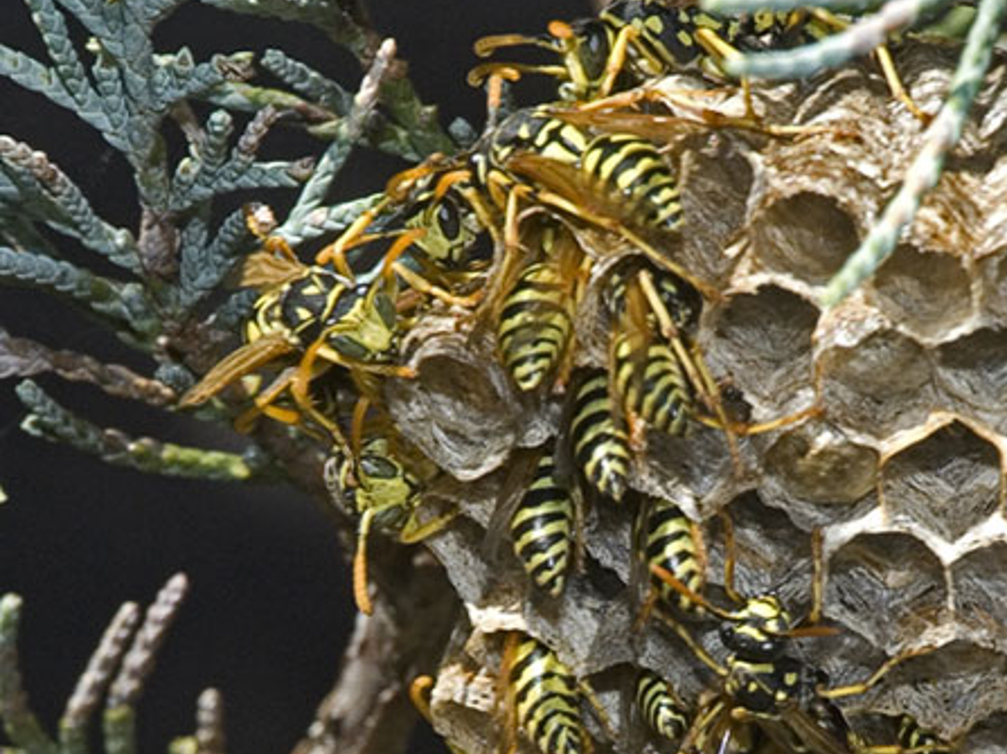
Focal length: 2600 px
distance from camera to the wasp at <667, 41> ... 0.120m.
measured depth of pixel <906, 302> ... 0.112m.
lens-to-pixel <735, 494> distance ... 0.113m.
closest to lens, pixel <372, 741> or pixel <586, 68> ... Pixel <586, 68>.
spatial distance pixel <586, 68> to the wasp at <667, 41> ... 0.006m.
